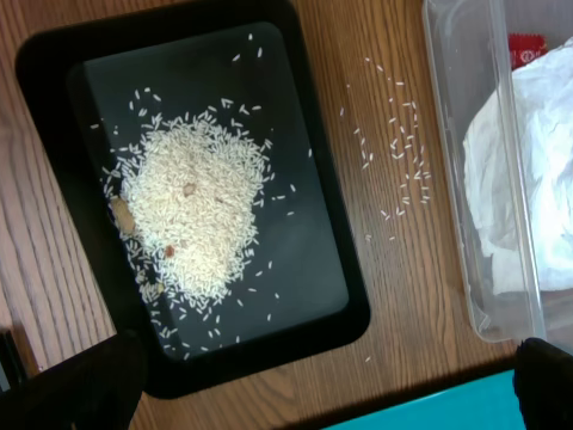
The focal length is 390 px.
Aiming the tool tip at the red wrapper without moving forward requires 14.9 cm right and 5.9 cm up.
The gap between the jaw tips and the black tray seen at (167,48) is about 28.1 cm.
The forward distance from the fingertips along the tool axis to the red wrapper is 24.8 cm.
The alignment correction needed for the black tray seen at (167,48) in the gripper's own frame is 12.4 cm left and 5.8 cm up.
